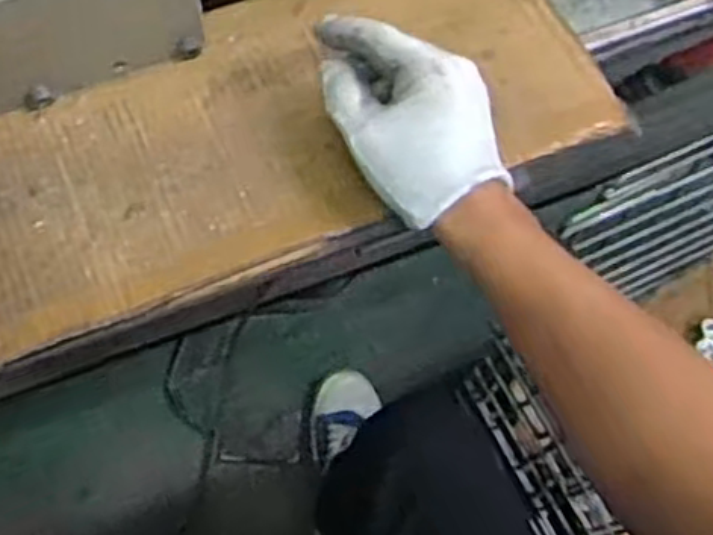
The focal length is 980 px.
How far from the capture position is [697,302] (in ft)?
4.075

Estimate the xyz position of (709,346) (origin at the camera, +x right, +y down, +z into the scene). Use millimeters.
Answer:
(443, 99, 1249)

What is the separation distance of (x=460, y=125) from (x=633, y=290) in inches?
28.68

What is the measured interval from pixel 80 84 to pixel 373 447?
383 millimetres

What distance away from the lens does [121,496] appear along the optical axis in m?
1.298

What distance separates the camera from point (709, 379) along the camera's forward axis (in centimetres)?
46.8

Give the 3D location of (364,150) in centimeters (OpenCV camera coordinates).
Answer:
(0.4, -6.2, 52.8)

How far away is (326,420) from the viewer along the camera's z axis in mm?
1264

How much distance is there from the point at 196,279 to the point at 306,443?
2.560 feet

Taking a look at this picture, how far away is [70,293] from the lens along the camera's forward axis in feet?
1.760

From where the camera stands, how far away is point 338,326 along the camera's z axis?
1332mm

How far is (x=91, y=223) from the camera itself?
1.836ft

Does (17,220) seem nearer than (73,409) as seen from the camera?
Yes

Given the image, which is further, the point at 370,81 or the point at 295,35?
the point at 295,35

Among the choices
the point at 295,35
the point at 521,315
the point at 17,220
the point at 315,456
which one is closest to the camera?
the point at 521,315

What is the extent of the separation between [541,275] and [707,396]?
99 mm

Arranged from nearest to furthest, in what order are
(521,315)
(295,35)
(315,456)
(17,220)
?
1. (521,315)
2. (17,220)
3. (295,35)
4. (315,456)

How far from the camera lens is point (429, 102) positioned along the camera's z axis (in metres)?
0.508

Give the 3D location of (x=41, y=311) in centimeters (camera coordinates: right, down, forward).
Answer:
(-17.2, 2.4, 53.1)

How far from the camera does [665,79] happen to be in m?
0.746

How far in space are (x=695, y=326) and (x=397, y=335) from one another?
38.1 cm

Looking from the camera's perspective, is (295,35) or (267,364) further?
(267,364)

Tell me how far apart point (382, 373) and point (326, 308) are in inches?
4.57
